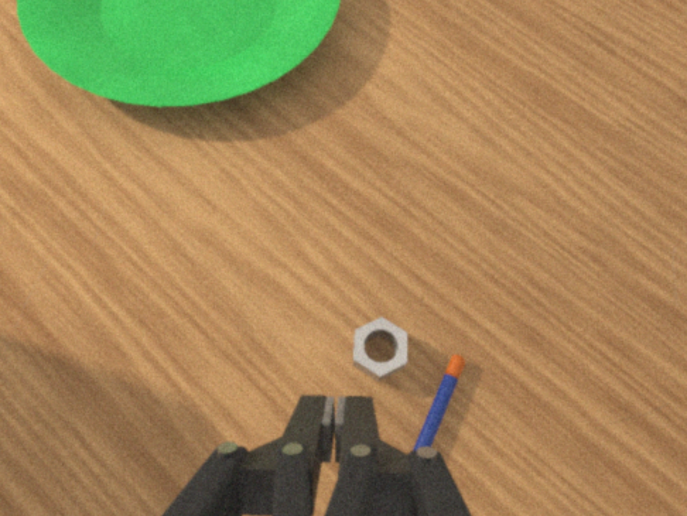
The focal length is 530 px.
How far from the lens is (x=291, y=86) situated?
1.111 ft

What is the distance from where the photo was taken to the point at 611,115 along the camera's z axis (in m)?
0.336

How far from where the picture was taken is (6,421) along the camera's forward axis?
252 millimetres

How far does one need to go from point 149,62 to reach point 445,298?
23.6 cm

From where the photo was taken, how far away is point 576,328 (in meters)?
0.277

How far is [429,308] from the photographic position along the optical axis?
0.280 m

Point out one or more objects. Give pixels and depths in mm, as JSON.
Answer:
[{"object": "pen", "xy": [421, 440], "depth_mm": 246}, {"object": "nut", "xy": [389, 335], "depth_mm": 265}, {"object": "plate", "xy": [177, 7], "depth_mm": 359}]

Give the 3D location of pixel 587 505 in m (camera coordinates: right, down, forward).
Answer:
(0.113, 0.115, 0.242)

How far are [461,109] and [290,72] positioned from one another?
112 millimetres

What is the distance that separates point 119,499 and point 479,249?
0.712ft

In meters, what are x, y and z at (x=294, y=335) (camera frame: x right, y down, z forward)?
(-0.025, 0.040, 0.272)

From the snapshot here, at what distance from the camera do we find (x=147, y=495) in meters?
0.240

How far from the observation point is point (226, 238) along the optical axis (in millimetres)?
294

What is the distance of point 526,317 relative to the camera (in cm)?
27.9

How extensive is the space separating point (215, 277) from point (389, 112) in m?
0.149
